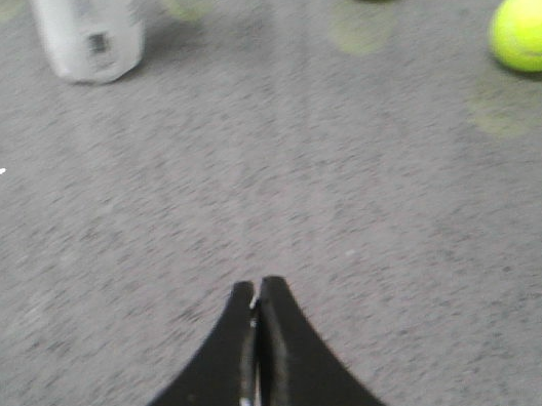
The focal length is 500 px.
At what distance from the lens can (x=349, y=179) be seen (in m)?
0.325

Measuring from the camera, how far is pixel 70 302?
0.260 metres

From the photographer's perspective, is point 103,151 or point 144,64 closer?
point 103,151

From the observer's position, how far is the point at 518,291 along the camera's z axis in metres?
0.266

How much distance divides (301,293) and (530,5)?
11.11 inches

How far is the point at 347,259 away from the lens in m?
0.279

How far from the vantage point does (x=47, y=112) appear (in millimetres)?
376

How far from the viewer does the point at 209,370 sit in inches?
3.04

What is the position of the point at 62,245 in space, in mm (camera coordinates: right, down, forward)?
(-118, 24, 286)

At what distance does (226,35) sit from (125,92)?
0.120 metres

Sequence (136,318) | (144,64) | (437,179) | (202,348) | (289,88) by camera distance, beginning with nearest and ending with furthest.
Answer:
(202,348)
(136,318)
(437,179)
(289,88)
(144,64)

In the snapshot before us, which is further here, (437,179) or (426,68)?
(426,68)

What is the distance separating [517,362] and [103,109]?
31.2 cm

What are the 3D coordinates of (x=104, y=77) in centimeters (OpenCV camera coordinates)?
(-13.3, -10.0, 39.6)

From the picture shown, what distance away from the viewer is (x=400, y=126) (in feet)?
1.192

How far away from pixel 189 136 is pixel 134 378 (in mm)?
176

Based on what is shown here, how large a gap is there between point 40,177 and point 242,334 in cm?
28.1

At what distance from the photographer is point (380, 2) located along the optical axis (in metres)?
0.504

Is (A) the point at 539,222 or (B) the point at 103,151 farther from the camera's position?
(B) the point at 103,151

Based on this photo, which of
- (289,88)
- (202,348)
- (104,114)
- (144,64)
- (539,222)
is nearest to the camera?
(202,348)

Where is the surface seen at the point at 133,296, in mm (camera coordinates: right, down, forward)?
(-71, 48, 262)

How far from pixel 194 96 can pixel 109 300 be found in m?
0.187

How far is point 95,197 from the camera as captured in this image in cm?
31.3
